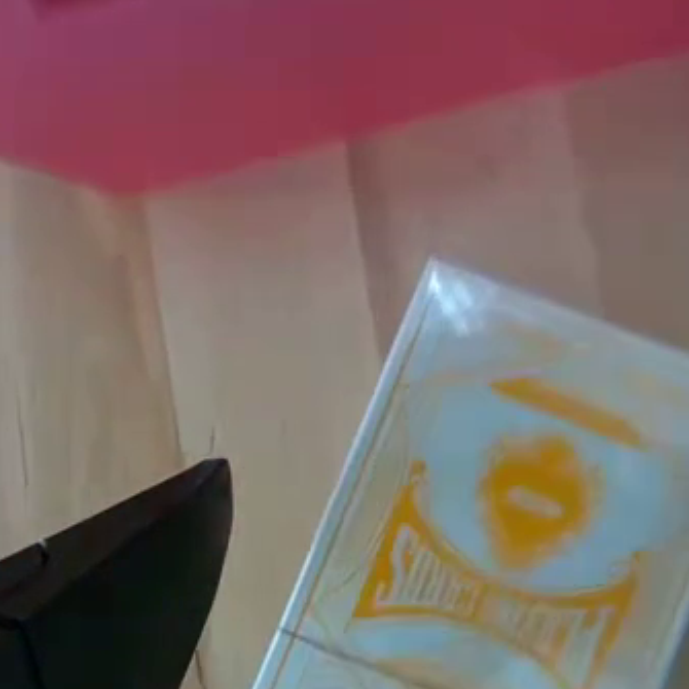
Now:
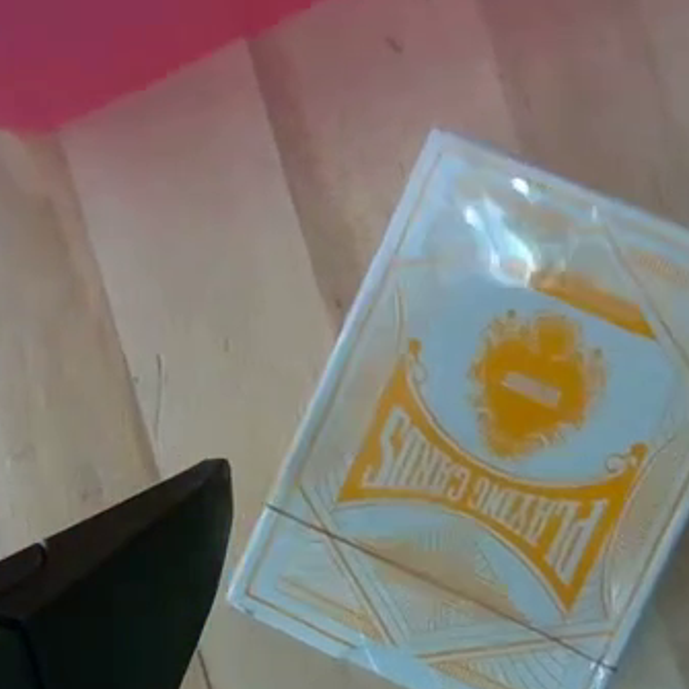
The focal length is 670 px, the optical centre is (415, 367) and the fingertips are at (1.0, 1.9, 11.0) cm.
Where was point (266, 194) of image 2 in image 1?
[344, 287]
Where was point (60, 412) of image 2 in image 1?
[100, 476]
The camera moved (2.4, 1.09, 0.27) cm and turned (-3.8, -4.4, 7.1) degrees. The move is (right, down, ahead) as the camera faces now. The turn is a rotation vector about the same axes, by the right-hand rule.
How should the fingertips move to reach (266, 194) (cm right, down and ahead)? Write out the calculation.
Match in image 1: (344, 287)
Lens distortion: small
Without the rotation = (344, 287) rotated by (3.8, 4.4, -7.1) degrees = (383, 248)
Parallax in x = 383 - 266 = 117 px
Pixels from centre = 383 - 415 = -32 px
Depth = (focal length · move right - pixels from centre · move ahead) / parallax = (670 · 2.4 - (-32) · 0.27) / 117 = (1608 - (-8.64)) / 117 = 1616.64 / 117 = 13.8 cm
Right of the camera = (x - centre x) · depth / focal length = (266 - 415) · 13.8 / 670 = -3.1 cm
Down from the camera = (y - centre y) · depth / focal length = (194 - 367) · 13.8 / 670 = -3.6 cm
Offset = (right, down, depth) - fingertips = (-3.1, -3.6, 13.8) - (1.0, 1.9, 11.0) = (-4.1, -5.5, 2.8) cm
Would closing now pinch that exact spot? no
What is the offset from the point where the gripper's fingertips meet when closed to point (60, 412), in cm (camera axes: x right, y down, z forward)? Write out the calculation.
Match in image 1: (100, 476)
Lens distortion: small
Without the rotation = (100, 476) rotated by (3.8, 4.4, -7.1) degrees = (176, 462)
Parallax in x = 176 - 60 = 116 px
Pixels from centre = 176 - 415 = -239 px
Depth = (focal length · move right - pixels from centre · move ahead) / parallax = (670 · 2.4 - (-239) · 0.27) / 116 = (1608 - (-64.53)) / 116 = 1672.53 / 116 = 14.4 cm
Right of the camera = (x - centre x) · depth / focal length = (60 - 415) · 14.4 / 670 = -7.6 cm
Down from the camera = (y - centre y) · depth / focal length = (412 - 367) · 14.4 / 670 = 1.0 cm
Offset = (right, down, depth) - fingertips = (-7.6, 1.0, 14.4) - (1.0, 1.9, 11.0) = (-8.6, -0.9, 3.4) cm
Would closing now pinch that exact spot? no
